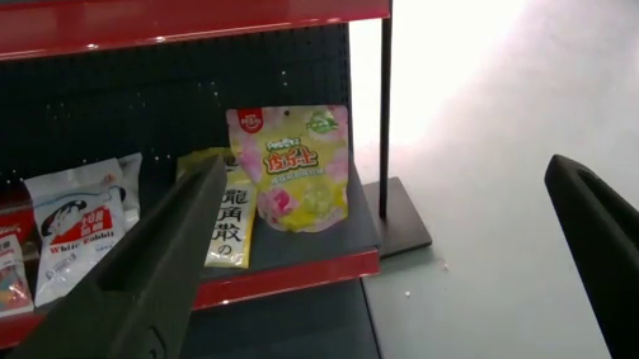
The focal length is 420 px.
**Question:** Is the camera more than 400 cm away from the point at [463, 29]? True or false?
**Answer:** false

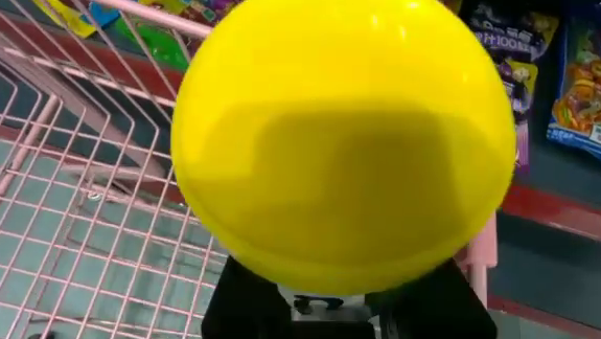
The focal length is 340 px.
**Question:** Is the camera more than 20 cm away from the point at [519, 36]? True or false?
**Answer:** true

